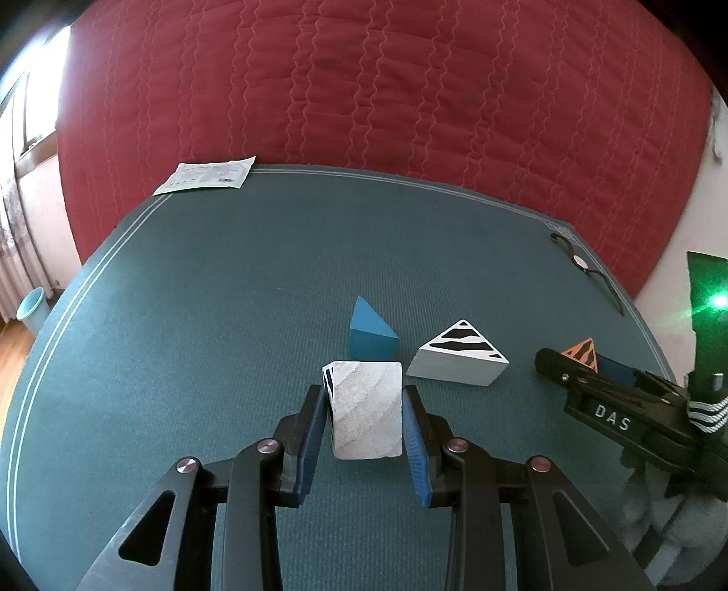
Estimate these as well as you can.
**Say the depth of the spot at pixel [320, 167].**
I'd estimate 38.7 centimeters.

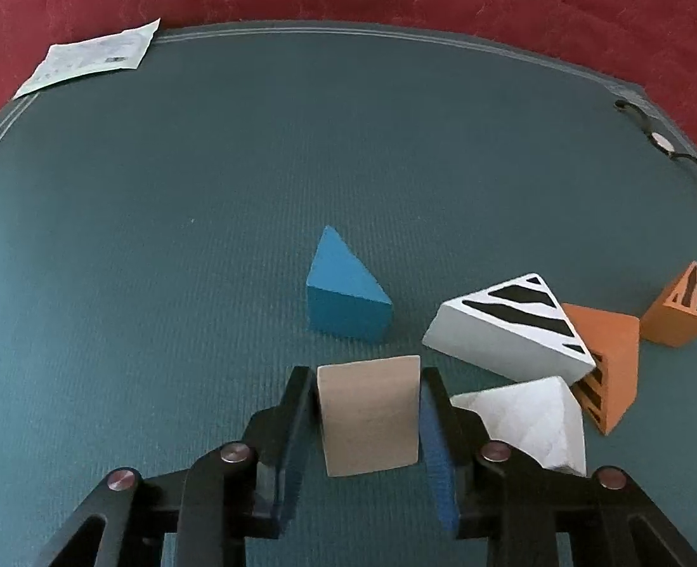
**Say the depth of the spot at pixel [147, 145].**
I'd estimate 19.9 centimeters.

